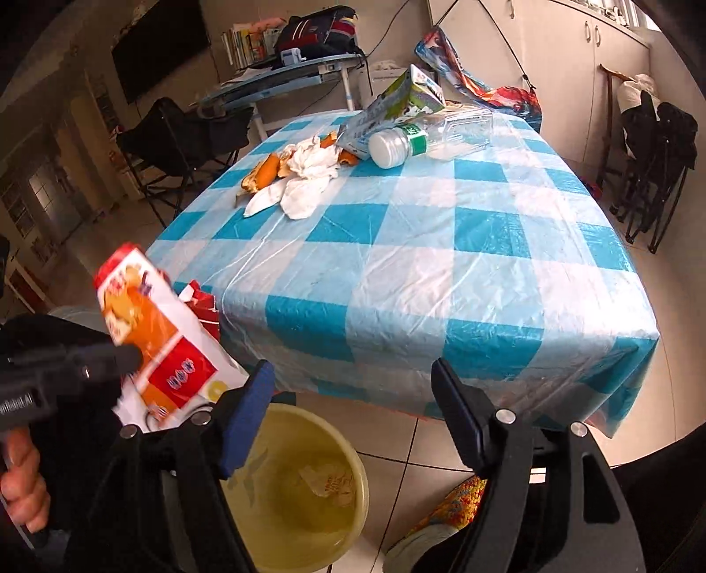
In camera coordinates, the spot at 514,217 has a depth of 17.4 cm.
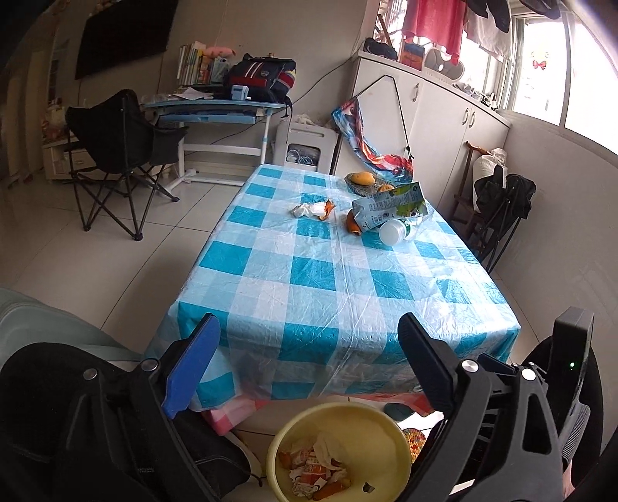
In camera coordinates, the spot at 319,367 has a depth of 23.9 cm.
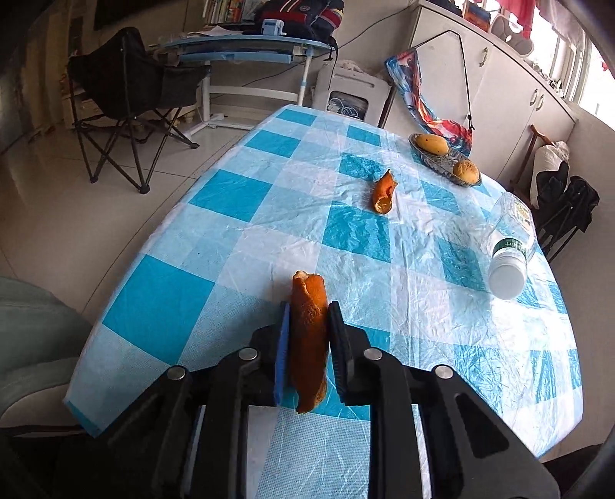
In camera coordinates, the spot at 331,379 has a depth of 10.5 cm.
